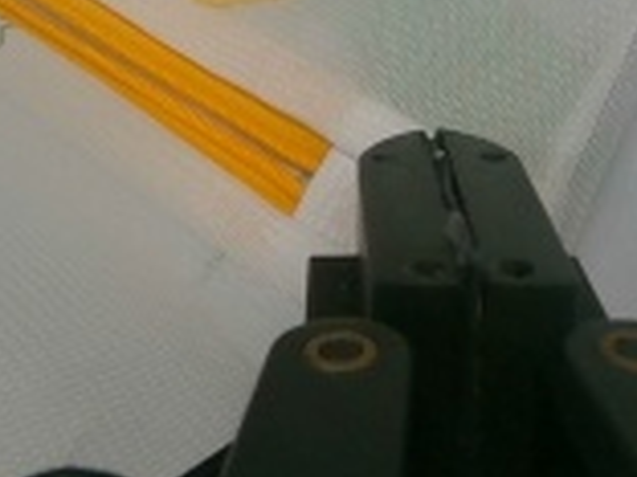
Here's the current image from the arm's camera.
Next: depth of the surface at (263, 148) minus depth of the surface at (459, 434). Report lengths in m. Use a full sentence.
The surface at (263, 148) is farther from the camera than the surface at (459, 434) by 0.031 m.

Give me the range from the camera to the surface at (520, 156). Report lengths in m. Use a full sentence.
From where the picture was taken, the surface at (520, 156) is about 0.097 m away.

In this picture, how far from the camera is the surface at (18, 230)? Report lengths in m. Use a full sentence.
From the lens, the surface at (18, 230) is about 0.117 m away.

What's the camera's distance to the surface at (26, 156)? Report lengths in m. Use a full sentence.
As far as I can tell, the surface at (26, 156) is 0.125 m from the camera.

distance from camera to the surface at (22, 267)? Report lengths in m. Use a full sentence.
As far as I can tell, the surface at (22, 267) is 0.114 m from the camera.

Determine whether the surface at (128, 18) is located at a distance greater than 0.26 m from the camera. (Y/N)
N.

